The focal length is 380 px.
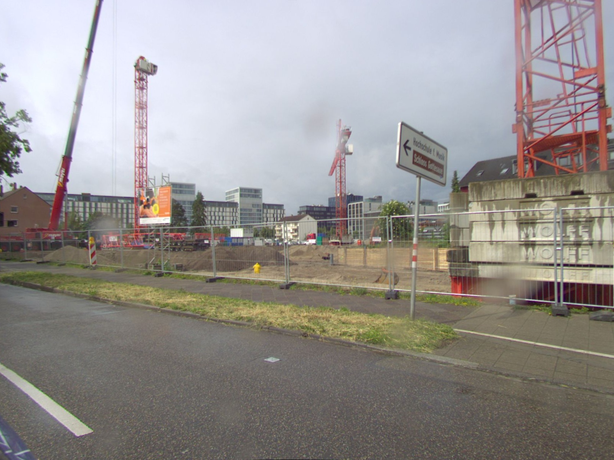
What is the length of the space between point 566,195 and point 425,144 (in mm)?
4789

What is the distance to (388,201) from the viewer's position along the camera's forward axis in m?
49.4

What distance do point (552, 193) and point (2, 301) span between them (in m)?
14.3

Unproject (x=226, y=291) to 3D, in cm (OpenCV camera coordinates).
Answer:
(-237, 175, 1123)

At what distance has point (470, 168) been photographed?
6251 cm

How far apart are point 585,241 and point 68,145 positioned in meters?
81.0

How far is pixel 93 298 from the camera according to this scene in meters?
10.8

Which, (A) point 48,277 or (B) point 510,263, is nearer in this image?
(B) point 510,263

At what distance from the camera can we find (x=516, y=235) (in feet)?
31.7

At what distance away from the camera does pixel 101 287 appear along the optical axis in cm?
1205

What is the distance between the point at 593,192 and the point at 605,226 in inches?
30.1

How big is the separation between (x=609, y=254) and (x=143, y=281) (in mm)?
13739

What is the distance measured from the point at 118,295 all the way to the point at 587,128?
13.3 m

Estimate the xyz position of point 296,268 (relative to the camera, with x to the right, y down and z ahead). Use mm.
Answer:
(-1450, 4768, 48054)

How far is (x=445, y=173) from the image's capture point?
7078 millimetres

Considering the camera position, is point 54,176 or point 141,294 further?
point 54,176

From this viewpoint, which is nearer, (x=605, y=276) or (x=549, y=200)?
(x=605, y=276)

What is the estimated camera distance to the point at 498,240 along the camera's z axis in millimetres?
9908

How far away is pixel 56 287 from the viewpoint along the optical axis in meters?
12.7

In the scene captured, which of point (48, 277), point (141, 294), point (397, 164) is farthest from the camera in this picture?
point (48, 277)

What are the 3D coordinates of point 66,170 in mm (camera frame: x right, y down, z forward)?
(-44603, -10785, 69635)

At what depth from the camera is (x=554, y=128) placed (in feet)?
34.7

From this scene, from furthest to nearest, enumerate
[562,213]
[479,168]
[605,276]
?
[479,168]
[605,276]
[562,213]
